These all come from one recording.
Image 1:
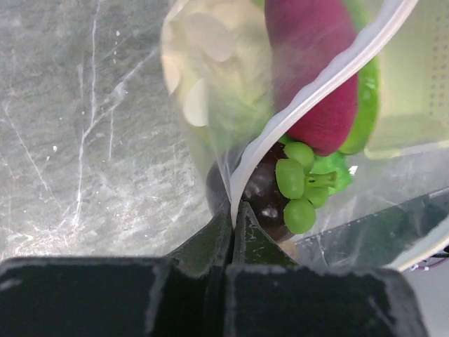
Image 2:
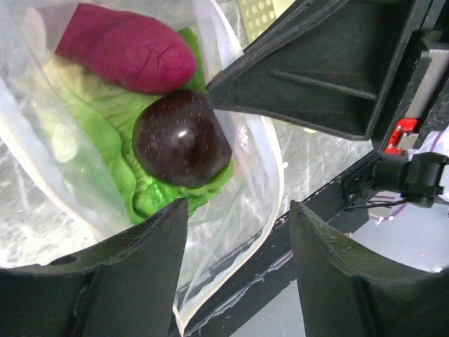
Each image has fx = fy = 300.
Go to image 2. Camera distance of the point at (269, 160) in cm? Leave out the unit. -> 16.7
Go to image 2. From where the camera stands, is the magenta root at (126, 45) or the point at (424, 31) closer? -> point at (424, 31)
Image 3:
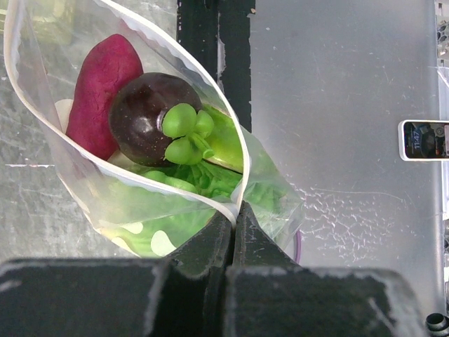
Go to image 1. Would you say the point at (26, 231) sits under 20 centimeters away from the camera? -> no
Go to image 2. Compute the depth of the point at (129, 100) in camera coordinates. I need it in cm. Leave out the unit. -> 21.3
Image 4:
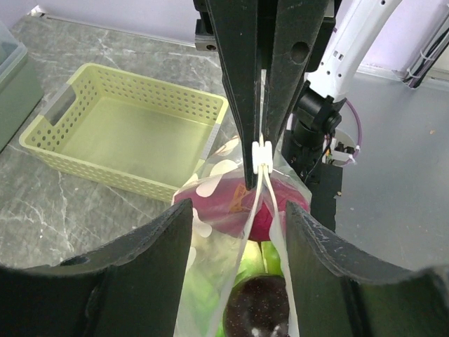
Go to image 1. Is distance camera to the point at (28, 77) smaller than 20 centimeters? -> no
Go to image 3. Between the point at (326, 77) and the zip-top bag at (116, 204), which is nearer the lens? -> zip-top bag at (116, 204)
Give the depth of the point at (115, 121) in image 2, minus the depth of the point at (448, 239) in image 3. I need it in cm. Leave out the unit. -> -33.0
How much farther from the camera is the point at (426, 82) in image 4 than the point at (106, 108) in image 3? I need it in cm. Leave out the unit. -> 52.4
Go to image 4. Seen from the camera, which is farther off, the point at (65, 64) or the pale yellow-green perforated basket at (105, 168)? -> point at (65, 64)
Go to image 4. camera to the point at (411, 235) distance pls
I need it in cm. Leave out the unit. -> 51.9
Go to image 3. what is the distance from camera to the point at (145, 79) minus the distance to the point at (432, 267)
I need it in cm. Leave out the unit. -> -34.1
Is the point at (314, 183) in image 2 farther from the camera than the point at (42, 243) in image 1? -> yes
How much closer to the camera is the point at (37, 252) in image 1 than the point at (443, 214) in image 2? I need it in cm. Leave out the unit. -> 36.7
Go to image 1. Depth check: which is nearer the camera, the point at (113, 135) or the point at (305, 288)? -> point at (305, 288)
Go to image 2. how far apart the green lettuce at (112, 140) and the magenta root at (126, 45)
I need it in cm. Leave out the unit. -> 6.3
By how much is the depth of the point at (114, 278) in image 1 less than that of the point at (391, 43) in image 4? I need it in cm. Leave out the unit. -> 66.5
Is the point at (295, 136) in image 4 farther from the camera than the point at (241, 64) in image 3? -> yes
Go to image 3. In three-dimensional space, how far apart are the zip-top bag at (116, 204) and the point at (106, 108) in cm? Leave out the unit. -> 7.0
